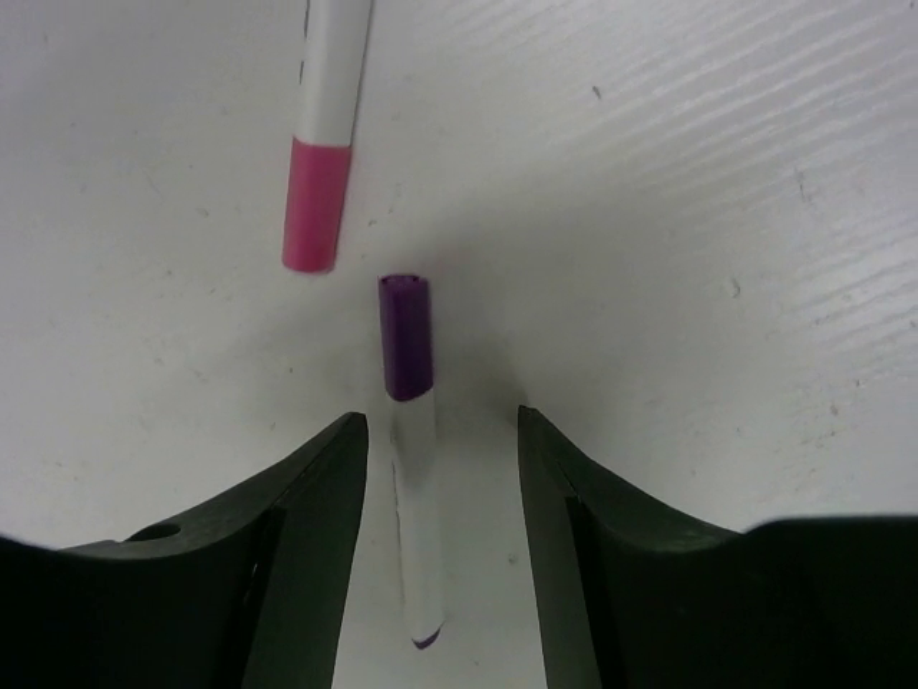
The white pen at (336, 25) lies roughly 10 cm from the fingertips.
